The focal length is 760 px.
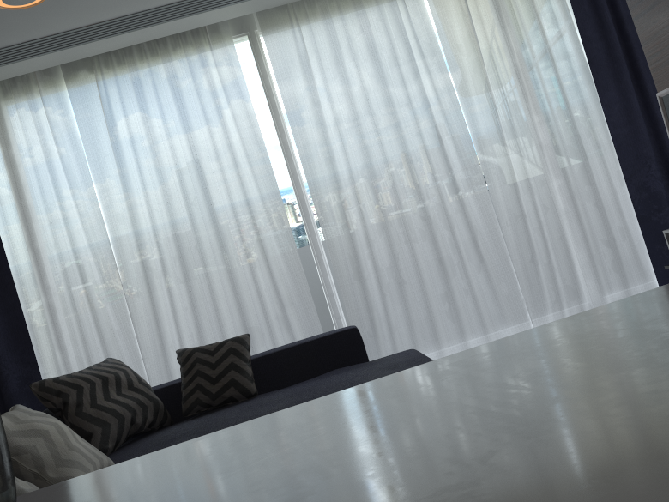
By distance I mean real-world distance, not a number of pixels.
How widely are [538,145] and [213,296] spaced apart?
2.31 meters

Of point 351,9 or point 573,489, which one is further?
point 351,9

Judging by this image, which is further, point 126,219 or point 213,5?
point 126,219

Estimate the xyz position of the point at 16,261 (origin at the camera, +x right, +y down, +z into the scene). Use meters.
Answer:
(-1.96, 0.06, 4.75)

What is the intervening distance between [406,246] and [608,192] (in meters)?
1.40

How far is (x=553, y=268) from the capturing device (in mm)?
4884

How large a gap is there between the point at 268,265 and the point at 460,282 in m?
1.23

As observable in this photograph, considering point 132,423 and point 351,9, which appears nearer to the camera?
point 132,423

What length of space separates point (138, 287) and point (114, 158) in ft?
2.73

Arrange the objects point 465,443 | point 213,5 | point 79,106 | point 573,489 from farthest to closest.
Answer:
point 79,106
point 213,5
point 465,443
point 573,489

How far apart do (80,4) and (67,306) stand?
1888 mm

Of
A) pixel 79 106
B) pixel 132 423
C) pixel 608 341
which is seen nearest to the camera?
pixel 608 341

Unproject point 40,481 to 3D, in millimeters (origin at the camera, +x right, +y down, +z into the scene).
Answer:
(-1026, 803, 2745)

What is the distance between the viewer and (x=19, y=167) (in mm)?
4776

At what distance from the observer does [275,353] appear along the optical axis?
4190mm

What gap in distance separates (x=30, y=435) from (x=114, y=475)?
2.45 metres

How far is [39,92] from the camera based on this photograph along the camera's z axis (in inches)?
188

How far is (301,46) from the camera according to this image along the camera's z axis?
4.82m

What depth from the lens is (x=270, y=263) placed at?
4811 millimetres

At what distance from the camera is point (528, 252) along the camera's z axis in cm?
487

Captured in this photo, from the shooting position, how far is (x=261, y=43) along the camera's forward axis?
16.4 ft

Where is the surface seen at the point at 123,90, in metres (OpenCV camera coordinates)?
(-1.36, -1.03, 4.85)

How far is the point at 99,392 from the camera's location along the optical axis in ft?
12.4
